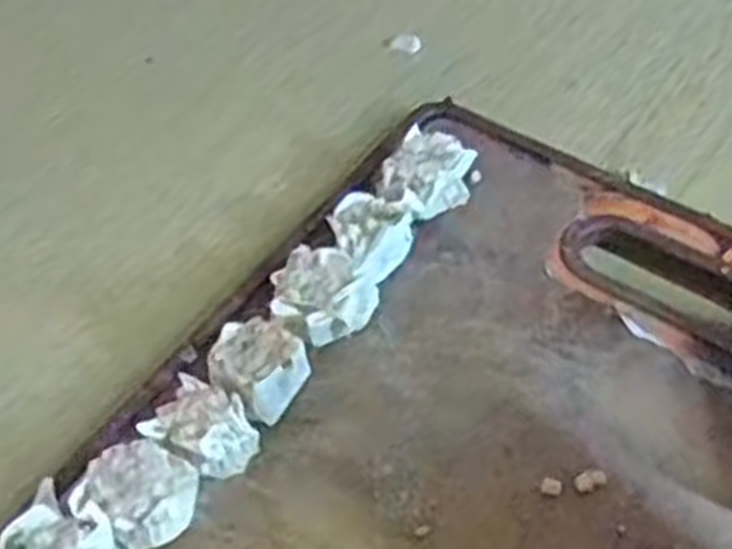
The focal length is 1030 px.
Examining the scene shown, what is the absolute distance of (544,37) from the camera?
20.76 inches

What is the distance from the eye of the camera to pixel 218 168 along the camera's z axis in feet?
1.57

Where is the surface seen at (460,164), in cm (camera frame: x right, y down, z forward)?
(3.9, -4.5, 42.4)

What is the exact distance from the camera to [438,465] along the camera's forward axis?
14.14 inches

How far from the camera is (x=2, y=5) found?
0.55m

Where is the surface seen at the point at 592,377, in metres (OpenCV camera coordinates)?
(0.084, 0.038, 0.381)

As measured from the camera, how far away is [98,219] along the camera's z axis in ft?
1.51

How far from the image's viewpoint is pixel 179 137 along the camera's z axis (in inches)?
19.46

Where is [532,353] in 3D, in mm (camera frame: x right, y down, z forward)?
(63, 30, 389)

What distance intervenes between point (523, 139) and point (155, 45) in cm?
20.7

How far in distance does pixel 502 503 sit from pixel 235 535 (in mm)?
91

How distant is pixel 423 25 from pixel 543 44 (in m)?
0.06

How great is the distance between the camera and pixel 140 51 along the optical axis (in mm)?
535

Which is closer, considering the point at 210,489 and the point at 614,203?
the point at 210,489

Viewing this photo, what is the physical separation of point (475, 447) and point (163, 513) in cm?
11.0

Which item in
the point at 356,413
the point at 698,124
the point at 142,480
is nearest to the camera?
the point at 142,480

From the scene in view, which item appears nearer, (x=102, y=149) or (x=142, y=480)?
(x=142, y=480)

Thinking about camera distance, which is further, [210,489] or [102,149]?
[102,149]

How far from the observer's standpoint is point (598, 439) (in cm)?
36.6

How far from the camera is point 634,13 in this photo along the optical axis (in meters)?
0.54

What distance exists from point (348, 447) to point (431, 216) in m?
0.11

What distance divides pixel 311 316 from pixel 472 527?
3.74 inches

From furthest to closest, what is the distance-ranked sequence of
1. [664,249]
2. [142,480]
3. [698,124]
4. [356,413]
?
1. [698,124]
2. [664,249]
3. [356,413]
4. [142,480]
